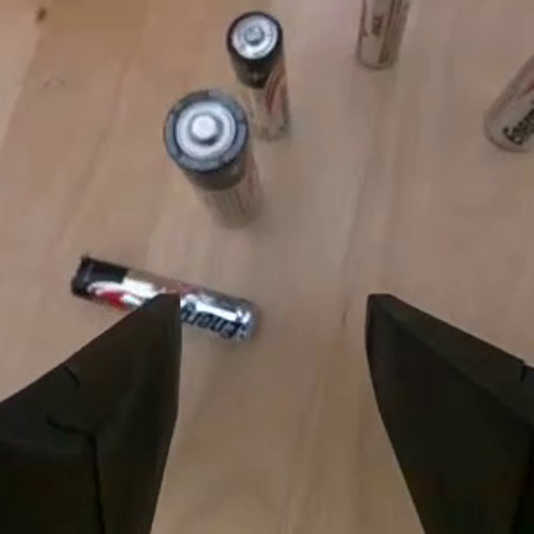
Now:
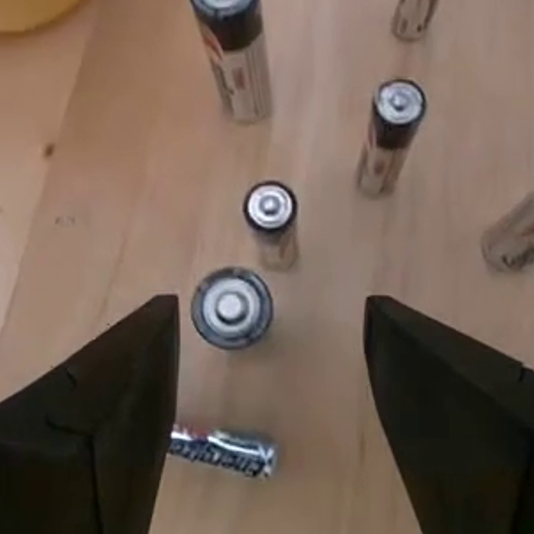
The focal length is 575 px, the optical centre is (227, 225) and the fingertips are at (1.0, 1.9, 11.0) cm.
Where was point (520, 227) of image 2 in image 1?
[523, 84]
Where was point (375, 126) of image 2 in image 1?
out of view
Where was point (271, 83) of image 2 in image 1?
out of view
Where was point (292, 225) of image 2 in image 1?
[278, 62]
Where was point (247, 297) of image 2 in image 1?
[222, 120]
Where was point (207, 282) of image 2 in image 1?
[182, 104]
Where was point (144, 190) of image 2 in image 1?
[137, 56]
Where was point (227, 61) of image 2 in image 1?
out of view
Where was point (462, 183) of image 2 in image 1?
[468, 56]
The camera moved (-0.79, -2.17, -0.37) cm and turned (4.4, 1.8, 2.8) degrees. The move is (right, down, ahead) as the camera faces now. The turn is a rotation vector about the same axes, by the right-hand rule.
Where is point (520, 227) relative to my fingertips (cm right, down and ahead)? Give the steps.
Same point in image 1: (523, 84)
Lens distortion: small
Corrected for the turn = (523, 84) rotated by (-4.4, -1.8, -2.8) degrees = (490, 118)
Shift in y = 118 − 227 = -109 px
Pixels from centre = 118 − 225 = -107 px
Depth = (focal length × move down − pixels from centre × move ahead) / shift = (575 × (-2.17) − (-107) × (-0.37)) / (-109) = (-1247.75 − 39.59) / (-109) = -1287.34 / (-109) = 11.8 cm
Right of the camera = (x − centre x) × depth / focal length = (520 − 227) × 11.8 / 575 = 6.0 cm
Down from the camera = (y − centre y) × depth / focal length = (227 − 225) × 11.8 / 575 = 0.0 cm
Offset = (right, down, depth) − fingertips = (6.0, 0.0, 11.8) − (1.0, 1.9, 11.0) = (5.0, -1.9, 0.8) cm
Would the fingertips close on that exact spot? no
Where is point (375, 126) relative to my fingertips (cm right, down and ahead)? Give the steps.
Same point in image 1: out of view, so can't triangulate
Depth ≈ 11.2 cm
Right of the camera = (x − centre x) × depth / focal length = (375 − 227) × 11.2 / 575 = 2.9 cm
Down from the camera = (y − centre y) × depth / focal length = (126 − 225) × 11.2 / 575 = -1.9 cm
Offset = (right, down, depth) − fingertips = (2.9, -1.9, 11.2) − (1.0, 1.9, 11.0) = (1.9, -3.8, 0.2) cm
Would the fingertips close on that exact spot? no
